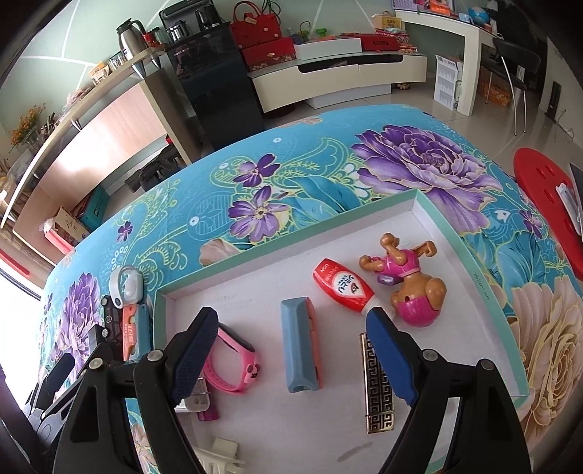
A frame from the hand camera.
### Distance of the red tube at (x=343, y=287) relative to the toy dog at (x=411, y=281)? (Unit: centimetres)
5.4 cm

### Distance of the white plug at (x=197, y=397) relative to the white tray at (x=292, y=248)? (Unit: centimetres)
15.8 cm

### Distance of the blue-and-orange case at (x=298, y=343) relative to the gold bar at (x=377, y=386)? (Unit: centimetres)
6.7 cm

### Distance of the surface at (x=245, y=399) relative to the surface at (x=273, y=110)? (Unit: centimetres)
143.1 cm

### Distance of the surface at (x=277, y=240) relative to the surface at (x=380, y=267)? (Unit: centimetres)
9.2 cm

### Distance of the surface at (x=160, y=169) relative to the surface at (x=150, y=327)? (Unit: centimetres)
102.8 cm

